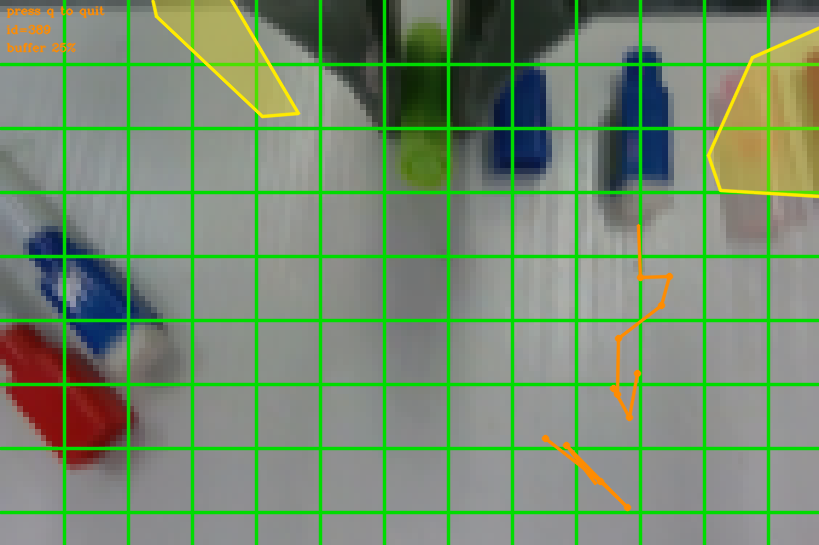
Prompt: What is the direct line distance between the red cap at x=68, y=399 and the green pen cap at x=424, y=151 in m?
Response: About 0.092m

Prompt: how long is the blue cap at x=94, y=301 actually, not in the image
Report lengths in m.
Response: About 0.041m

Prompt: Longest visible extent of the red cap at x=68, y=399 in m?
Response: About 0.035m

